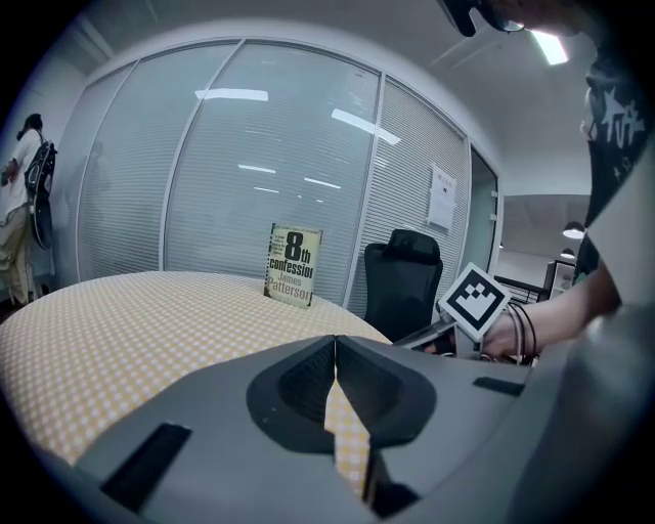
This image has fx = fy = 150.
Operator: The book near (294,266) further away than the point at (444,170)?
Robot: nope
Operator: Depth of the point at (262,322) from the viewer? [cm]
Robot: 35.2 centimeters
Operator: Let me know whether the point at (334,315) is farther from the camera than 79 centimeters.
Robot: nope
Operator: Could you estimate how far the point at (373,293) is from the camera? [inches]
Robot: 32.7 inches
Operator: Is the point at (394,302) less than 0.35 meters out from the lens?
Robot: nope
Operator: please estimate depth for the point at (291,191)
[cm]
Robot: 75.0 centimeters
